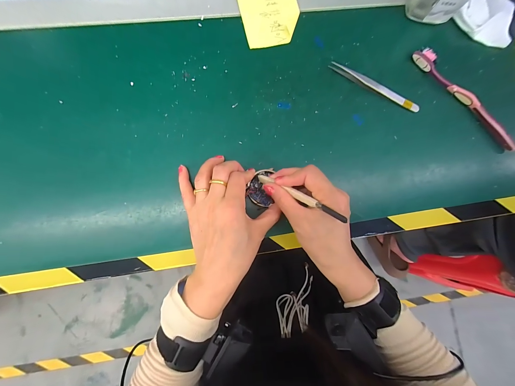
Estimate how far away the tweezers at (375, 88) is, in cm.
29.6
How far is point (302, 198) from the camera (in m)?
0.23
